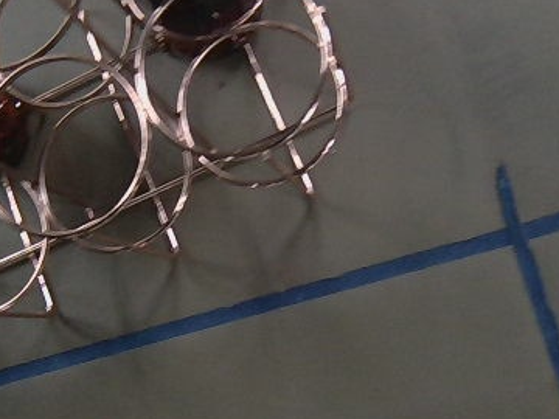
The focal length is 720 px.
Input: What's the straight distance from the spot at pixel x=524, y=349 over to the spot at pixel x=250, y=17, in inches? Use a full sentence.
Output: The spot at pixel x=250, y=17 lies at a distance from the spot at pixel x=524, y=349 of about 9.2 inches.
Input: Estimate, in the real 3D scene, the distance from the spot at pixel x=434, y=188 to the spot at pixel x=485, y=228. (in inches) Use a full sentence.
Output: The actual distance between the spot at pixel x=434, y=188 and the spot at pixel x=485, y=228 is close to 1.4 inches.
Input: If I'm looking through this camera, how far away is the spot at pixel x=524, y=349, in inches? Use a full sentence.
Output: Measured from the camera, the spot at pixel x=524, y=349 is 14.9 inches away.
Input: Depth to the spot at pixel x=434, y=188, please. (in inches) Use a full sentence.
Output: The spot at pixel x=434, y=188 has a depth from the camera of 15.9 inches.
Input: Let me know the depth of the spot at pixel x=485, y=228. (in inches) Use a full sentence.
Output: The spot at pixel x=485, y=228 appears at a camera distance of 15.5 inches.
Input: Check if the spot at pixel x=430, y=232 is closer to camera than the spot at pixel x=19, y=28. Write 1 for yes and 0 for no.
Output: 1
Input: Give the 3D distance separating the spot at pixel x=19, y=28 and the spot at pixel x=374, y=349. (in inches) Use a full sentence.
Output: The distance of the spot at pixel x=19, y=28 from the spot at pixel x=374, y=349 is about 12.1 inches.
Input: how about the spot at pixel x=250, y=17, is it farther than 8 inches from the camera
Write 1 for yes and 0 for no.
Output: 1
